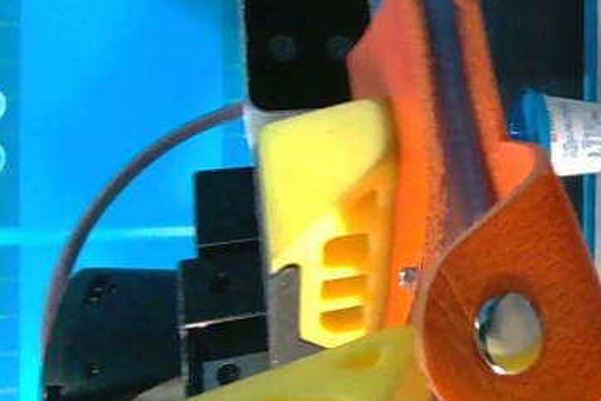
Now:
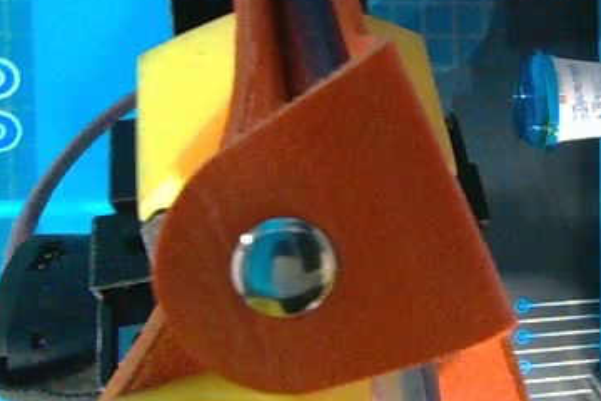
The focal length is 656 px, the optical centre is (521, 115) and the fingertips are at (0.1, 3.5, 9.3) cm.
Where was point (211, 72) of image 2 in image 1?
[343, 151]
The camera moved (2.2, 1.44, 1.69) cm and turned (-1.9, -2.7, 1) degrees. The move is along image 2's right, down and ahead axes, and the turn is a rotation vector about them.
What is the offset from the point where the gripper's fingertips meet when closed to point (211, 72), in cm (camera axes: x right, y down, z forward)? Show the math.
Same point in image 1: (343, 151)
Lens distortion: small
Without the rotation = (343, 151) rotated by (1.9, 2.7, -1) degrees = (376, 132)
Disparity in x = 376 - 211 = 165 px
Pixels from centre = 376 - 521 = -145 px
Depth = (focal length × move right - pixels from centre × move ahead) / disparity = (656 × 2.2 - (-145) × 1.69) / 165 = (1443.2 - (-245.05)) / 165 = 1688.25 / 165 = 10.2 cm
Right of the camera = (x - centre x) × depth / focal length = (211 - 521) × 10.2 / 656 = -4.8 cm
Down from the camera = (y - centre y) × depth / focal length = (72 - 115) × 10.2 / 656 = -0.7 cm
Offset = (right, down, depth) - fingertips = (-4.8, -0.7, 10.2) - (0.1, 3.5, 9.3) = (-4.9, -4.2, 0.9) cm
If I closed now, would that point be between the fingertips? no
